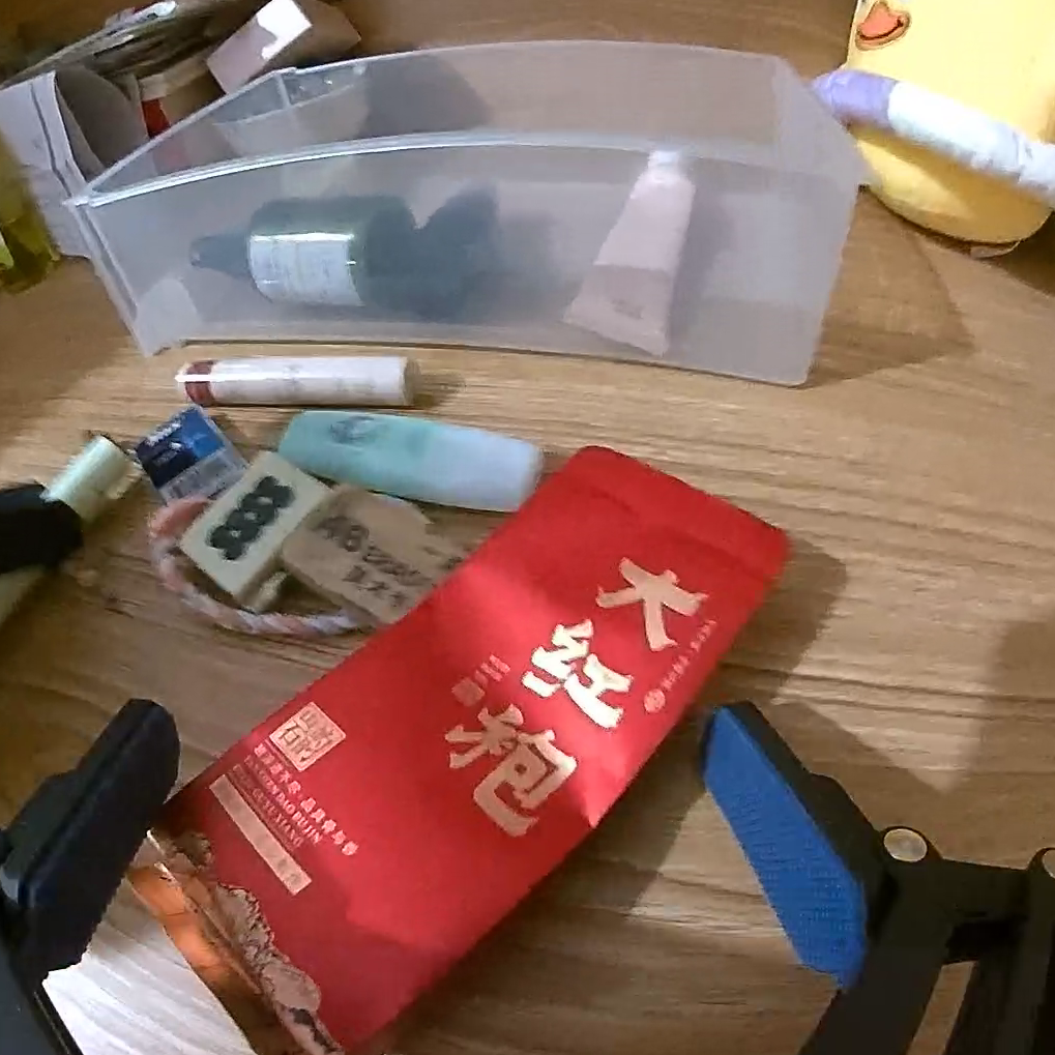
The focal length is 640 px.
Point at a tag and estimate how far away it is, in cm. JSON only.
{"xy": [371, 552], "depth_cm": 13.7}
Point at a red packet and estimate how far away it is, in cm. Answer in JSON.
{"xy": [342, 856], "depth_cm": 9.1}
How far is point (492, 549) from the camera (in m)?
0.127
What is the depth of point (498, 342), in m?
0.197
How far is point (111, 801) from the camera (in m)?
0.080
